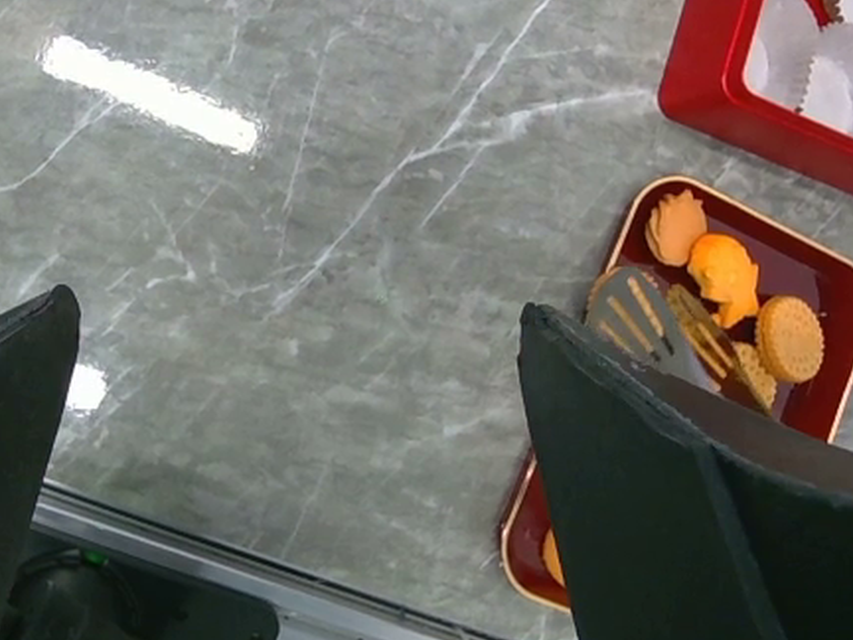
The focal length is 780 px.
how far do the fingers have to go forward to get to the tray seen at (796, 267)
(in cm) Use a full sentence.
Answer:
Only counting the approach direction, the tray seen at (796, 267) is forward of the fingertip plane by 18.9 cm.
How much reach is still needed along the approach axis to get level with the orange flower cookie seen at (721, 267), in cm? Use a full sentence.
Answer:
Only counting the approach direction, the orange flower cookie seen at (721, 267) is forward of the fingertip plane by 17.0 cm.
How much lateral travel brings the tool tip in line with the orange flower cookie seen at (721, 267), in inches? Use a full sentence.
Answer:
Relative to the jaws, the side-to-side position of the orange flower cookie seen at (721, 267) is 8.6 in to the right.
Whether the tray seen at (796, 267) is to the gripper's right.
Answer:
Yes.
